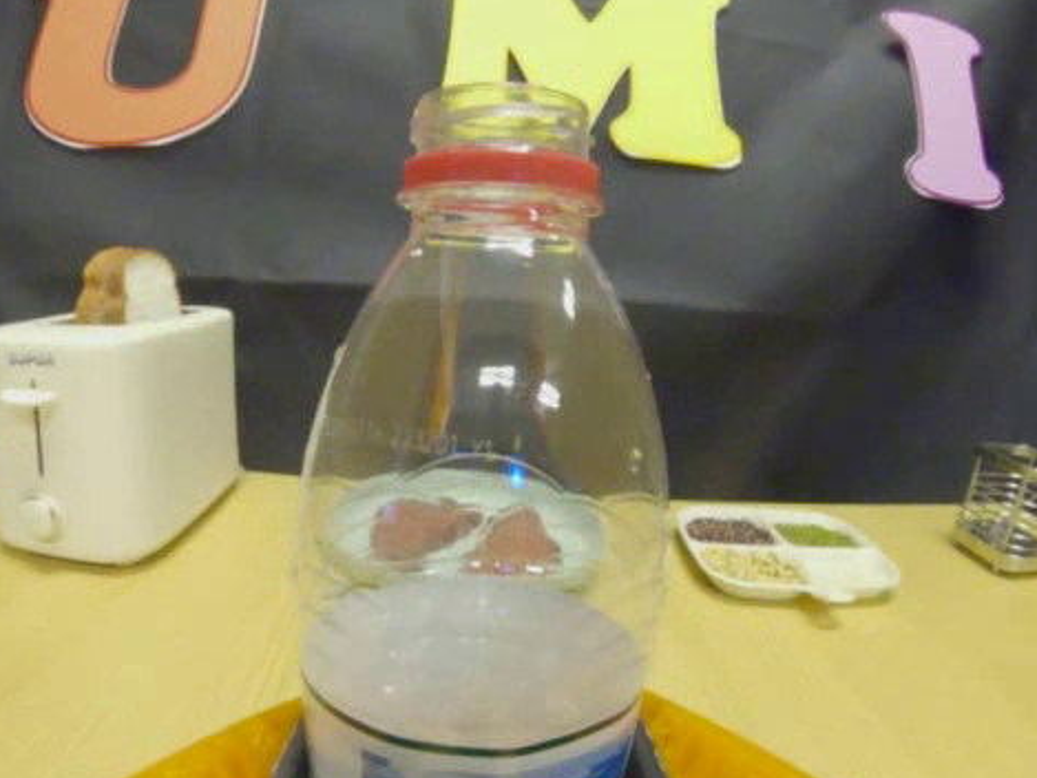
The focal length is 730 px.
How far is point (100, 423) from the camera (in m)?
0.386
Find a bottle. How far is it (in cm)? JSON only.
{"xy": [485, 463], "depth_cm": 9.0}
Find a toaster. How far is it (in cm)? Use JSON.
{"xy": [100, 392], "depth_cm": 38.2}
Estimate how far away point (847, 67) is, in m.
0.677
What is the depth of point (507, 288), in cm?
9.5
